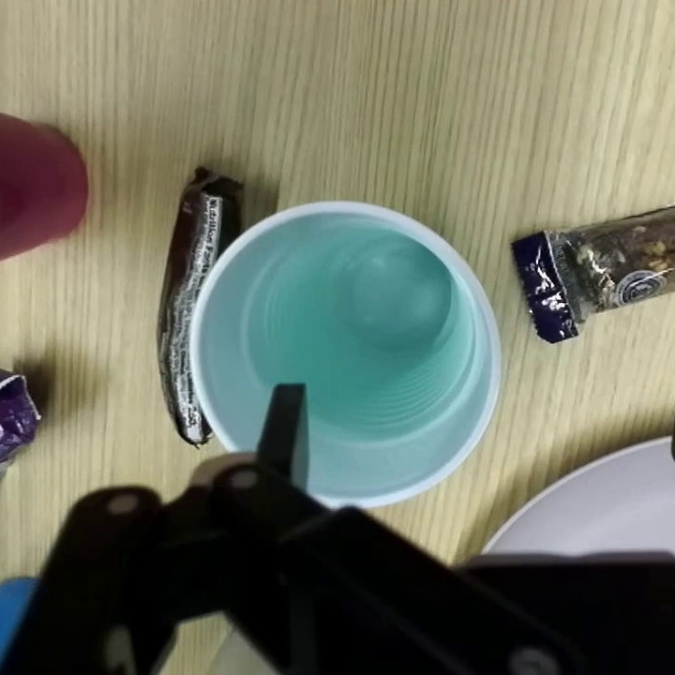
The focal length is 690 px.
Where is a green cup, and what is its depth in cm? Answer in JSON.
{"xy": [342, 307], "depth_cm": 31.6}
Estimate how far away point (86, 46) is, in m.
0.32
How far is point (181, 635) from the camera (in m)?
0.38
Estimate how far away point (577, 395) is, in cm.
31.3
